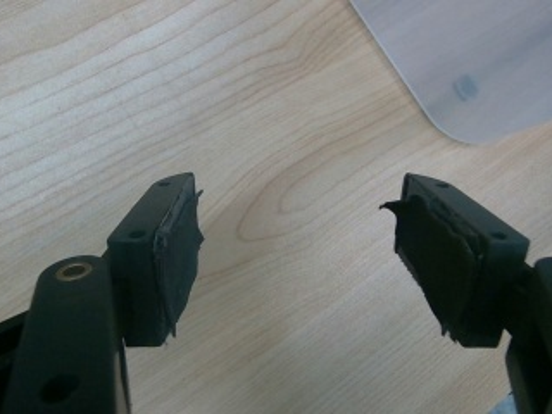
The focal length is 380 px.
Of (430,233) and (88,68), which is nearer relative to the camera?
(430,233)

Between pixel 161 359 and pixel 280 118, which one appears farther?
pixel 280 118

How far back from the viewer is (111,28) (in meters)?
0.161

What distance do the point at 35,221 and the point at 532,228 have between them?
8.85 inches

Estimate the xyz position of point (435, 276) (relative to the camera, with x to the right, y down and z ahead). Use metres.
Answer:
(0.038, 0.017, 0.090)

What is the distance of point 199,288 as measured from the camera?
0.506 ft

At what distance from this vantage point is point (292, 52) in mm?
173

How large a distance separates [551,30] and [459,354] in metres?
0.175

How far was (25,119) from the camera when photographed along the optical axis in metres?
0.151

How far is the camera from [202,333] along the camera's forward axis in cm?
15.2

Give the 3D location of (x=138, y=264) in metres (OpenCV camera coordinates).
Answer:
(-0.027, 0.011, 0.074)

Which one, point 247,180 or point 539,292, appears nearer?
point 539,292

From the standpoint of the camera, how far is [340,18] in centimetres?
18.0

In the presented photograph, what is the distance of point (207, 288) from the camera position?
6.10 inches

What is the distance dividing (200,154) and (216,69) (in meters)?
0.039

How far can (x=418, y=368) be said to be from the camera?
0.546 ft

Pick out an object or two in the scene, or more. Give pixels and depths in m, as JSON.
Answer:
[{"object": "box", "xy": [501, 59], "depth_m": 0.192}]

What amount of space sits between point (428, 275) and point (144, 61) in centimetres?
14.2
